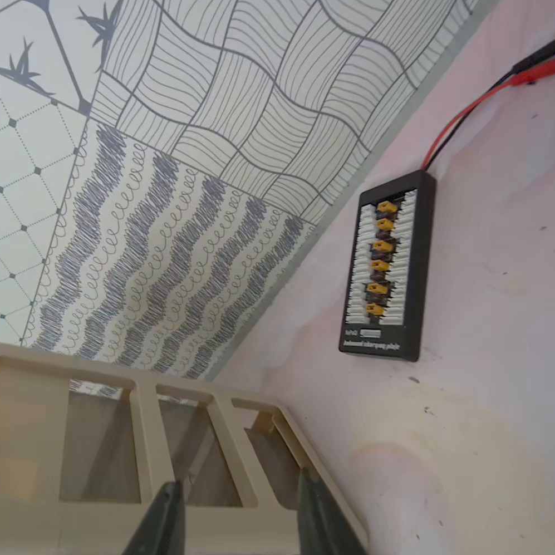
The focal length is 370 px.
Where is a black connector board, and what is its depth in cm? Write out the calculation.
Position in the image: (395, 213)
Edges: (378, 356), (403, 175)
Apparent size = sqrt((403 - 378)^2 + (356 - 175)^2) = 183 px
True size: about 14.3 cm
Depth = focal length * true size / apparent size = 370 * 14.3 / 183 = 28.9 cm
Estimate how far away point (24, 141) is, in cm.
34.7
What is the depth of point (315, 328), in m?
0.389
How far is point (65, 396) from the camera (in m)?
0.243
